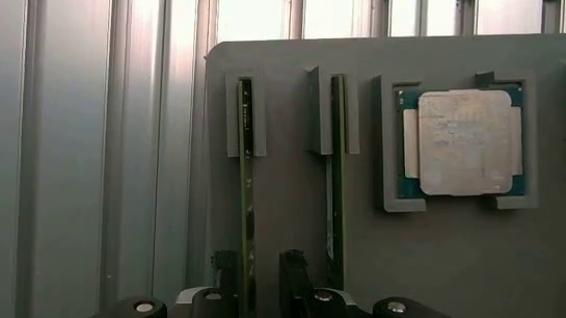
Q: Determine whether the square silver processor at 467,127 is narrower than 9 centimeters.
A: yes
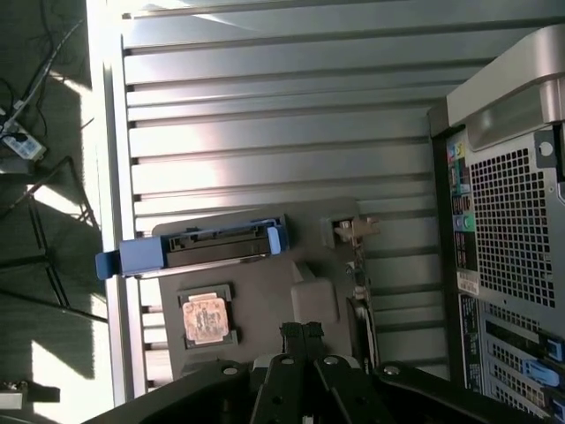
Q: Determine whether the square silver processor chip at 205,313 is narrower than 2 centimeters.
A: no
